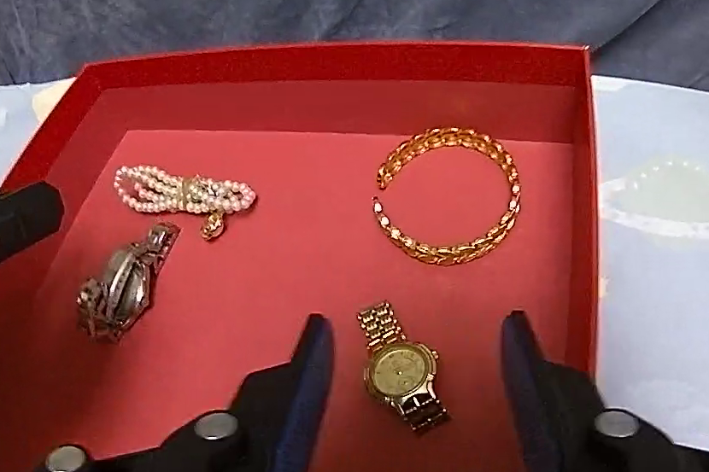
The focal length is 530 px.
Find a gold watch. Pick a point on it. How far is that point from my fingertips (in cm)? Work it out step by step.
Where the fingertips would meet: pixel (419, 332), depth ≈ 12.9 cm
Gold watch: pixel (402, 367), depth ≈ 15.0 cm
Forward = object depth − fingertip depth = 15.0 − 12.9 = 2.1 cm
Right of the fingertips ≈ -0.5 cm
Down from the fingertips ≈ 1.7 cm
Distance = √(forward² + right² + down²) = √(2.1² + (-0.5)² + 1.7²) = 2.7 cm
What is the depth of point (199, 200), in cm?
21.0
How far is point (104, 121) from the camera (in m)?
0.243
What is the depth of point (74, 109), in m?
0.222
